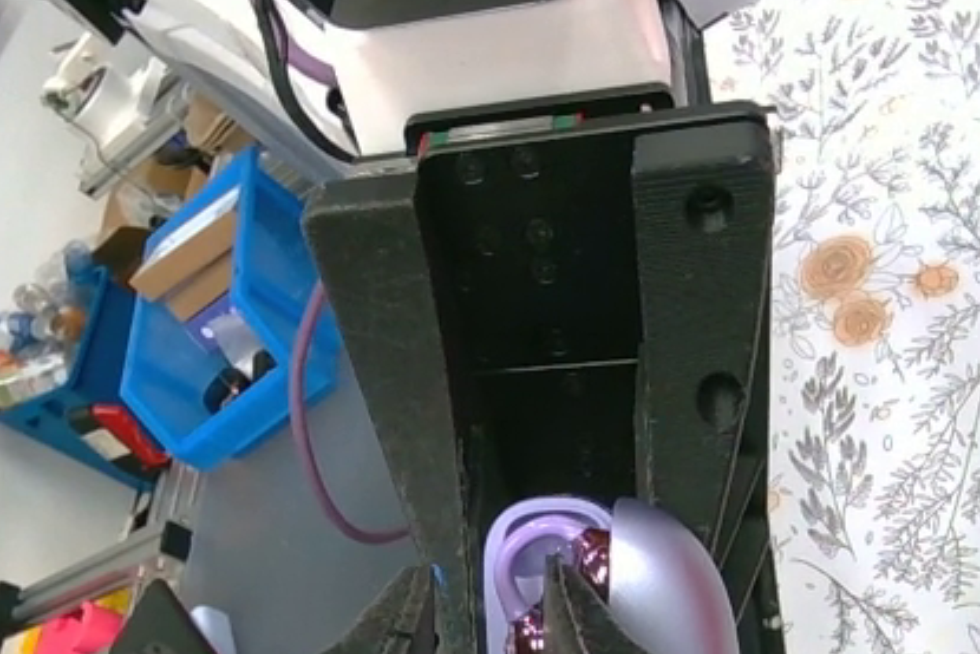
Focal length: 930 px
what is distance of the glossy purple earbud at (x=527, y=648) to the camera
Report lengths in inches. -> 6in
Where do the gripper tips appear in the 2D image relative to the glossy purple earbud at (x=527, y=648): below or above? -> above
